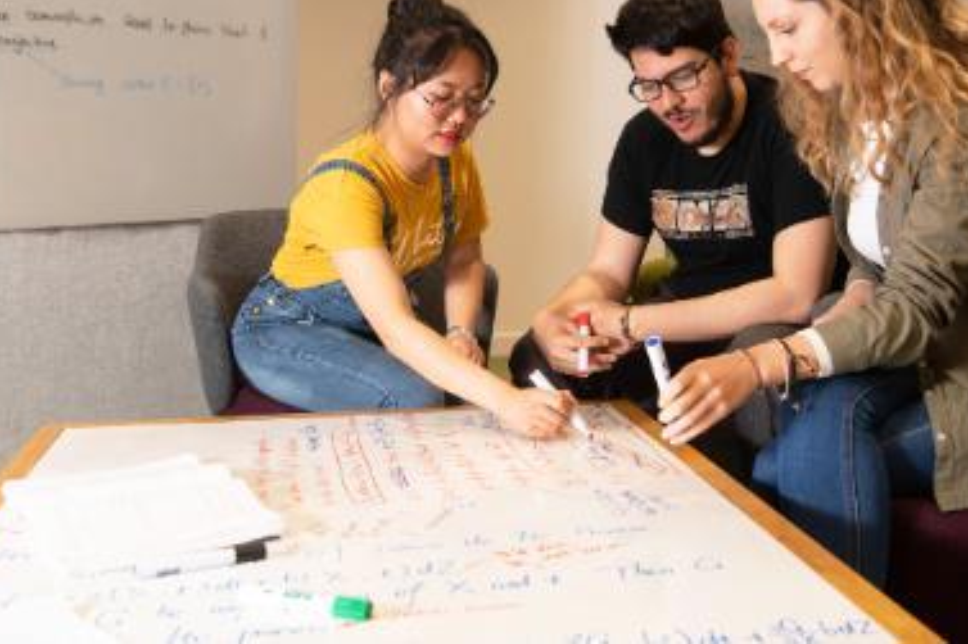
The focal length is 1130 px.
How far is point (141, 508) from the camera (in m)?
1.070
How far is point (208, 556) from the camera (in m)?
0.961
